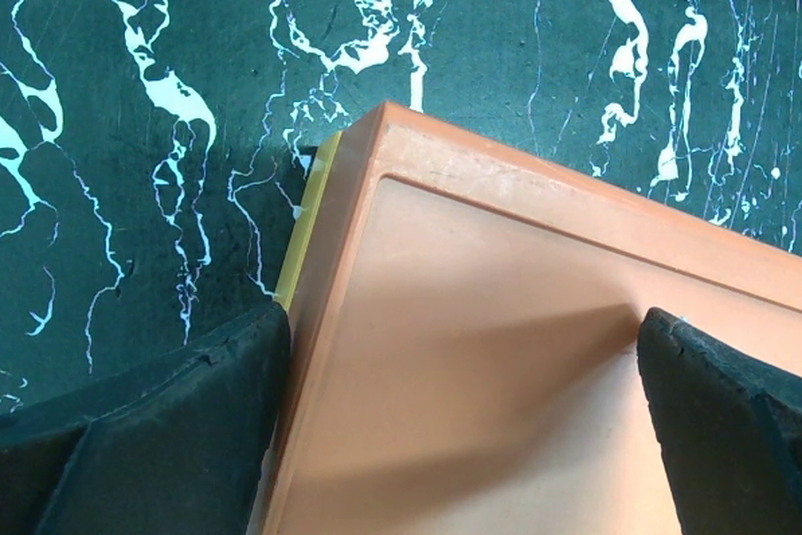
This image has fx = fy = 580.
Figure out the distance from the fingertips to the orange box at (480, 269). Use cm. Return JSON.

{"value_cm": 2.1}

